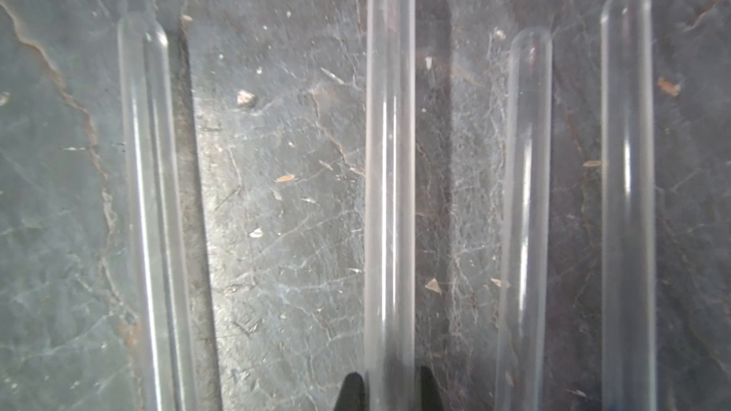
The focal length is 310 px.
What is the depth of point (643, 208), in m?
0.11
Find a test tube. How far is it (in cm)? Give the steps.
Pixel: (170, 389)
Opposite edges: (135, 263), (185, 259)
Span in the image = sqrt((185 - 135)^2 + (263 - 259)^2) = 50 px
Actual span: about 1.8 cm
Depth = focal length * actual span / span in the image = 310 * 1.8 / 50 = 11.2 cm
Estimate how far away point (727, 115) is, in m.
0.12
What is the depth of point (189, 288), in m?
0.12
